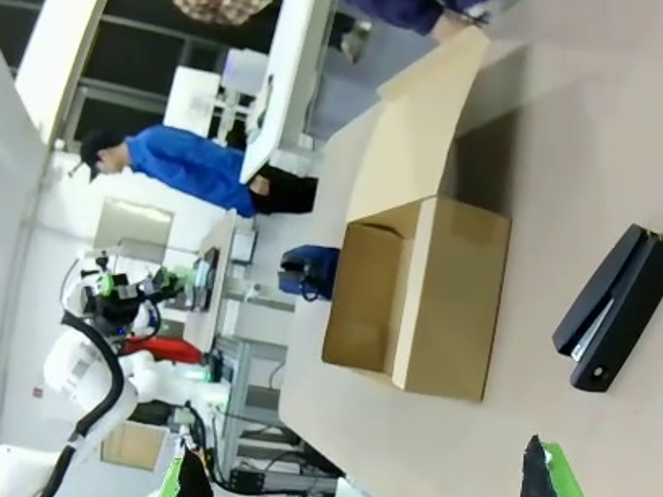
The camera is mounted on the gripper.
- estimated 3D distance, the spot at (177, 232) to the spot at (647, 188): 623.4 centimetres.
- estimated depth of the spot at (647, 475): 32.8 centimetres.
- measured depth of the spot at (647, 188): 39.1 centimetres.
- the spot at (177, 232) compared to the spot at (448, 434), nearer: The spot at (448, 434).
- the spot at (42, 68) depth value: 568.4 centimetres.
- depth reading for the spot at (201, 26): 640.4 centimetres.
